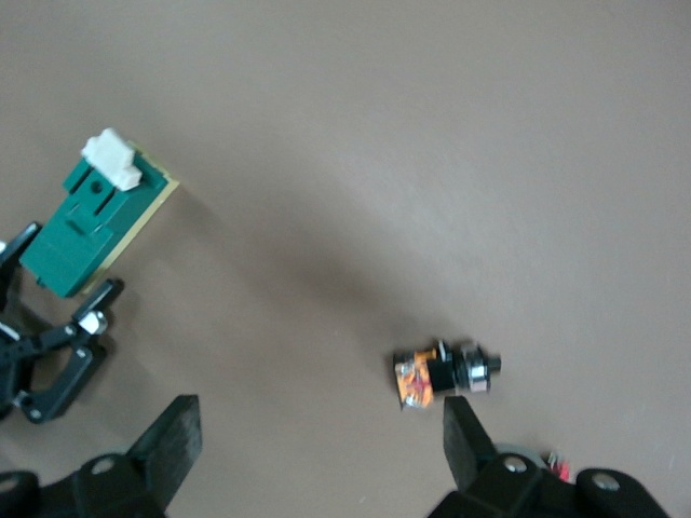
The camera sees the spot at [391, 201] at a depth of 0.316 metres.
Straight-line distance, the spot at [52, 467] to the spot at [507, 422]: 0.383 metres.
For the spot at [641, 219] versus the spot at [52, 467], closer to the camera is the spot at [641, 219].
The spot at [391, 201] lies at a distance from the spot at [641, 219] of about 0.186 metres.
